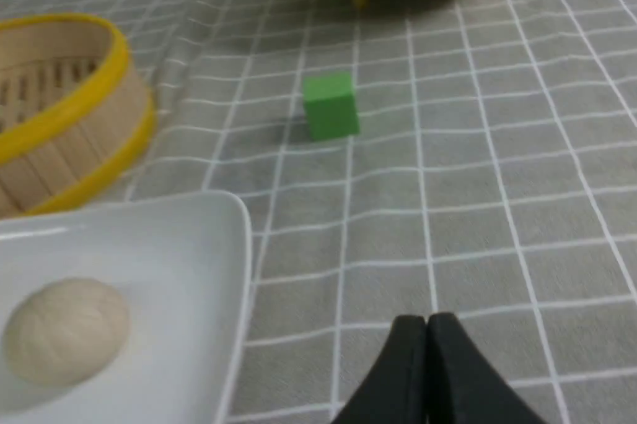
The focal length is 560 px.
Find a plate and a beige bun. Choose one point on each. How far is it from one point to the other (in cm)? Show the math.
Plate: pixel (178, 244), depth ≈ 32.5 cm
Beige bun: pixel (66, 330), depth ≈ 24.8 cm
Gap in the image plane ≈ 3.8 cm
Depth gap = 32.5 - 24.8 = 7.7 cm
Straight-line distance = √(gap in the image plane² + depth gap²) = √(3.8² + 7.7²) = 8.6 cm
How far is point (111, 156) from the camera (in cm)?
39.0
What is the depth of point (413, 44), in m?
0.50
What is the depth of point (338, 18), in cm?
55.9
